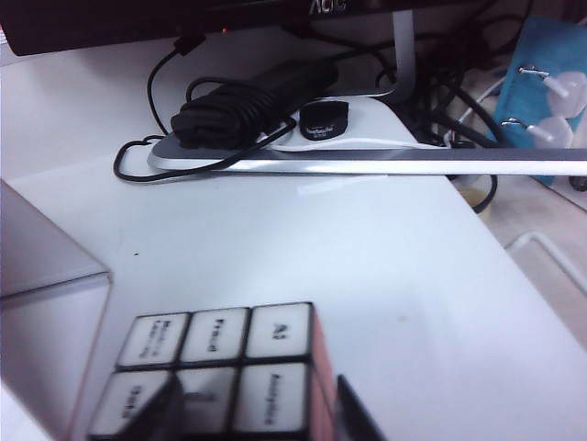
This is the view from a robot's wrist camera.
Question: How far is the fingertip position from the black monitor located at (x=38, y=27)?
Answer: The fingertips are 355 millimeters from the black monitor located at (x=38, y=27).

